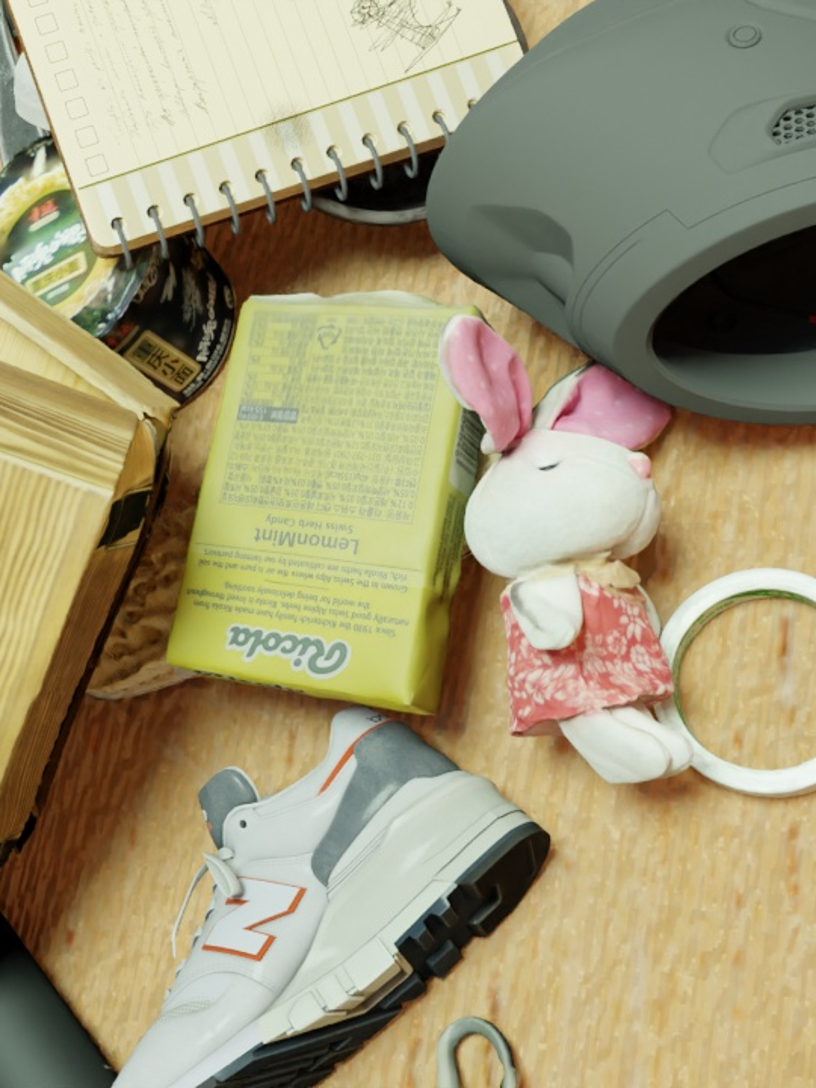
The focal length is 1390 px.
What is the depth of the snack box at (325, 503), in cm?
61.8
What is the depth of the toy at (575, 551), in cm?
57.6
